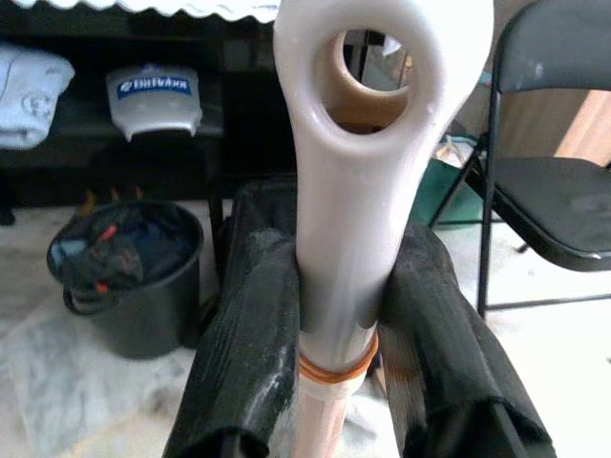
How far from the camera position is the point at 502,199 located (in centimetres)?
83.6

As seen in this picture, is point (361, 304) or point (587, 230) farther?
point (587, 230)

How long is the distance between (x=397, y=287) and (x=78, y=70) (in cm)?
99.7

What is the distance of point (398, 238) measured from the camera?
7.5 cm

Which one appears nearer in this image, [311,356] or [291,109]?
[291,109]

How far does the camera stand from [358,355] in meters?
0.099

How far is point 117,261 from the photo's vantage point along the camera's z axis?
2.447 feet

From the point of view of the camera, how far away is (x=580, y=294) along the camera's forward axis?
3.821 feet

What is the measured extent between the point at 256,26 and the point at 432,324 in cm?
81.1

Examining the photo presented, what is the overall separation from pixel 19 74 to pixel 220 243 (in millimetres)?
533

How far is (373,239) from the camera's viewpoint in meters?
0.071

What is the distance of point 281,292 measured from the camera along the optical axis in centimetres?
7.0

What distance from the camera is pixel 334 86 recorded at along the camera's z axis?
69 mm

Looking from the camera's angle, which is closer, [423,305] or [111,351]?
[423,305]

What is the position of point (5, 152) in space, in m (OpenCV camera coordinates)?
(-0.577, -0.136, 0.734)

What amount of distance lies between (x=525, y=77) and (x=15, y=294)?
1.323 meters

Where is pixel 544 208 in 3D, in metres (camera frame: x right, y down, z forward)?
(0.490, -0.032, 0.801)
